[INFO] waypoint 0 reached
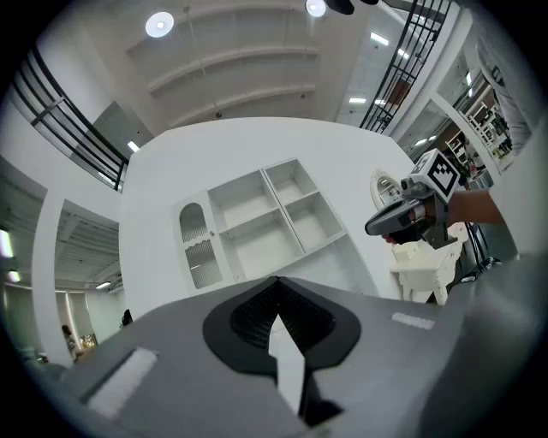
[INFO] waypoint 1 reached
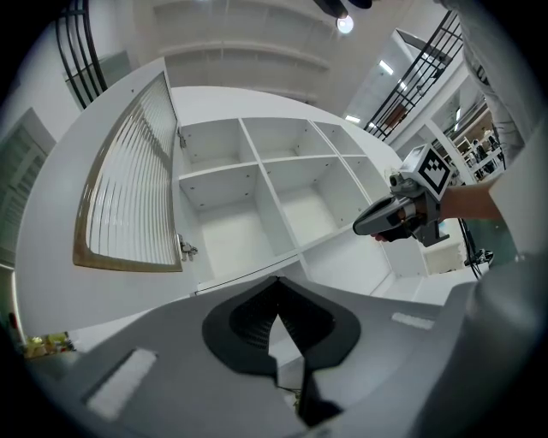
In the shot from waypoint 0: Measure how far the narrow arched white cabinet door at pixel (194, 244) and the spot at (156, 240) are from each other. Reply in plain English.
distance from the narrow arched white cabinet door at pixel (194, 244) to the spot at (156, 240) is roughly 64.5 cm
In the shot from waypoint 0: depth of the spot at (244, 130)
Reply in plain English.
The spot at (244, 130) lies at roughly 134.9 cm from the camera.
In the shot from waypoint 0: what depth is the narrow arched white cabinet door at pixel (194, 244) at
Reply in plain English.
The z-distance from the camera to the narrow arched white cabinet door at pixel (194, 244) is 68.5 cm.
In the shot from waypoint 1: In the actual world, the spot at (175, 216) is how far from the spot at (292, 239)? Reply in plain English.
The vector from the spot at (175, 216) to the spot at (292, 239) has a length of 29.3 cm.
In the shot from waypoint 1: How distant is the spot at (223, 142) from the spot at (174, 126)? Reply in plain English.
The estimated distance from the spot at (223, 142) to the spot at (174, 126) is 29.0 cm.
